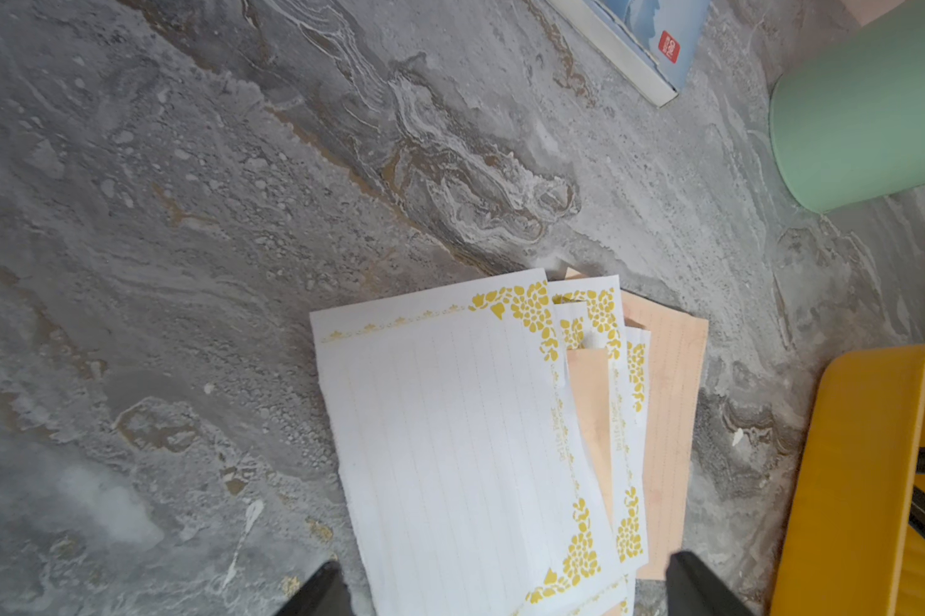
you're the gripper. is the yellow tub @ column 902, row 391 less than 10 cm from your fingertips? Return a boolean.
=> False
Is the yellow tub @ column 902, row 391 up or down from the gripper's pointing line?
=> Down
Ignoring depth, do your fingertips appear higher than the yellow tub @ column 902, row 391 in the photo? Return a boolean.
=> False
